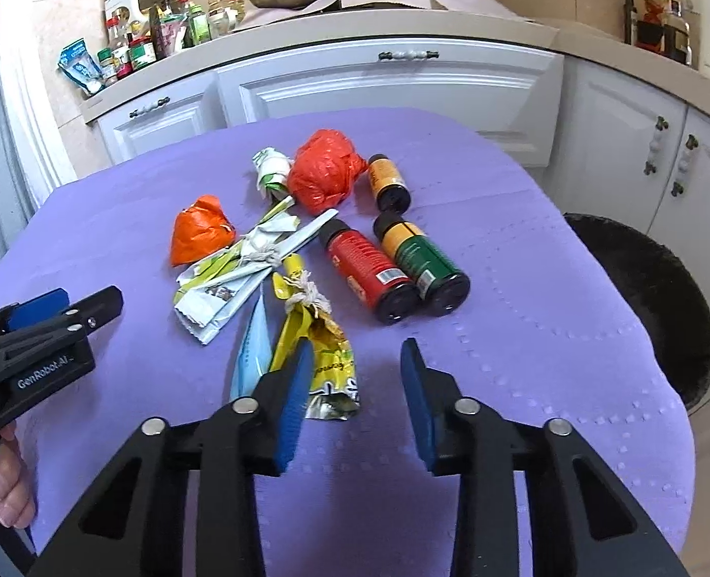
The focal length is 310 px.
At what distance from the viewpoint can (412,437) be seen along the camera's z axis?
0.11m

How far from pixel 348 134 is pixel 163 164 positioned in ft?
0.85

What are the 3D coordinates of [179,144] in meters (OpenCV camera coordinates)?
(-0.273, -0.218, 0.393)

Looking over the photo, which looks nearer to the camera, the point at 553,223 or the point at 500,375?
the point at 500,375

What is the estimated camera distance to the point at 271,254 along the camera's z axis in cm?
16.6

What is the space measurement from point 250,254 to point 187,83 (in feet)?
2.02

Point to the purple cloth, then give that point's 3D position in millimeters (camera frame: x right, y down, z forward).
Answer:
[535,308], at (89, 11, 136)

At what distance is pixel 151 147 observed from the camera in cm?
59.5

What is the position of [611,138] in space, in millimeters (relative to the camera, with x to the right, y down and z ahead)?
(534, -301, 426)

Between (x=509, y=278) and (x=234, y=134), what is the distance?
398mm

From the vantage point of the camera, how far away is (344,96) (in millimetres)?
535

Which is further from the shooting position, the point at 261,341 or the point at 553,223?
the point at 553,223

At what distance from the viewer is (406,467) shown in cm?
9.8

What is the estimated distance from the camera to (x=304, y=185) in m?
0.19

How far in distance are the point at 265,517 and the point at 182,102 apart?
2.481 feet

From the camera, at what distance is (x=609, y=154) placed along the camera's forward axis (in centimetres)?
44.8

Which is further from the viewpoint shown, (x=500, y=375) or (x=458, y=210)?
(x=458, y=210)

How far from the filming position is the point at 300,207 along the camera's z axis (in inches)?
8.66
